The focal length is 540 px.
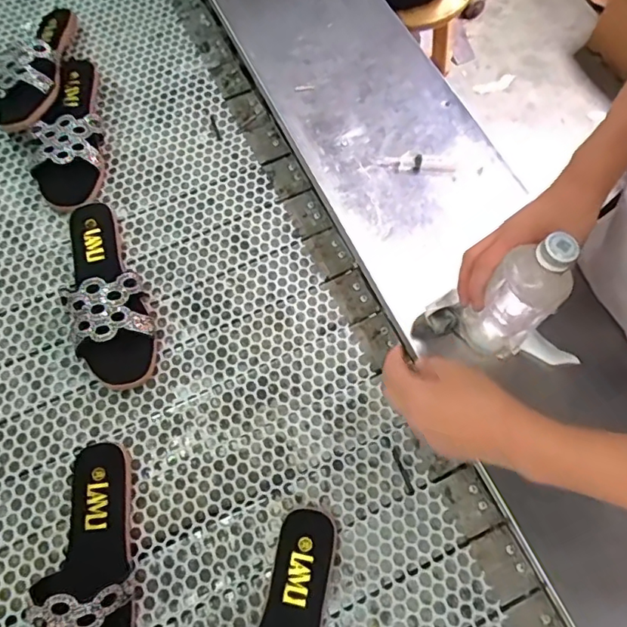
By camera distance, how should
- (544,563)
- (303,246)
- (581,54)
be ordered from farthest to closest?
(581,54) → (303,246) → (544,563)

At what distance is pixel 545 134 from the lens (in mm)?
1684

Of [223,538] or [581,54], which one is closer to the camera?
[223,538]

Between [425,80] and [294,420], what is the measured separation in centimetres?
50.1

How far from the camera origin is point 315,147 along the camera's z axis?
70.2 cm

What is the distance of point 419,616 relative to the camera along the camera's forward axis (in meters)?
0.527

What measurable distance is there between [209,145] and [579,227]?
487mm

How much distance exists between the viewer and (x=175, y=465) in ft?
1.922

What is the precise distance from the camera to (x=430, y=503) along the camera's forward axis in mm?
570

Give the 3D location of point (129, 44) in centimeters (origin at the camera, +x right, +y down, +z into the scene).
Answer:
(-27.9, -40.9, 82.7)

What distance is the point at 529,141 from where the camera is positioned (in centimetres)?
167.5

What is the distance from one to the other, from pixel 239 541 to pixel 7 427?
28.6 centimetres

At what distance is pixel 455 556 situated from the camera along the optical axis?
548mm

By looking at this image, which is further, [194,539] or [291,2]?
[291,2]

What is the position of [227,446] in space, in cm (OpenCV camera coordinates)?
(-9.3, 14.4, 59.3)

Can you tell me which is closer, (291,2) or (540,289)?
(540,289)

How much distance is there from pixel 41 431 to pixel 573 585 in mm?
572

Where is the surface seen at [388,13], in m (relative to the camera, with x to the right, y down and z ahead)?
(0.113, -0.451, 0.819)

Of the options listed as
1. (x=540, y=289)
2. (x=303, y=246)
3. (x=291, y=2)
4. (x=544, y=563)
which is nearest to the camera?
(x=540, y=289)

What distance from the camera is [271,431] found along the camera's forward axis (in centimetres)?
60.0

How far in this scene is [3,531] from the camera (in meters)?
0.557

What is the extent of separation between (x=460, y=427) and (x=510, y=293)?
13.9cm

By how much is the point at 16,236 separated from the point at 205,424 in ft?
1.164
